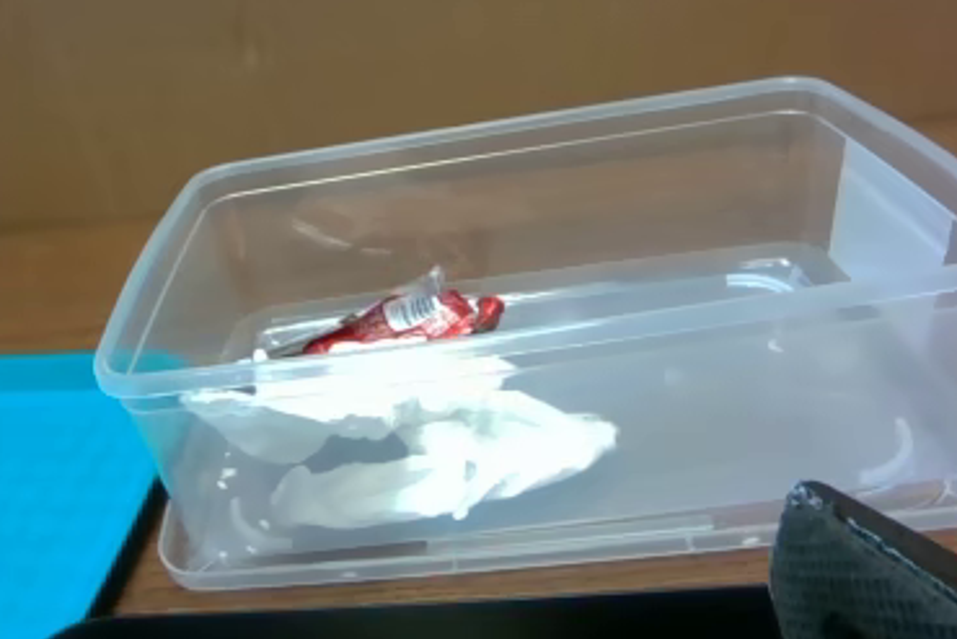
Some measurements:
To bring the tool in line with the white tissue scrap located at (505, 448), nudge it right.
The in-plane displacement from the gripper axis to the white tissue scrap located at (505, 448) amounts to 4.9 centimetres to the right and 13.3 centimetres down.
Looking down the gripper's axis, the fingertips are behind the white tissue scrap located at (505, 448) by 17.2 centimetres.
